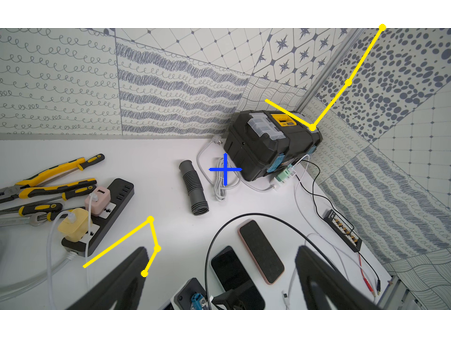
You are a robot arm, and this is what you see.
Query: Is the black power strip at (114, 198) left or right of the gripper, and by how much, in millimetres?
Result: left 251 mm
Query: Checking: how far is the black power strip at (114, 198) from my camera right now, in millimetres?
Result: 370 mm
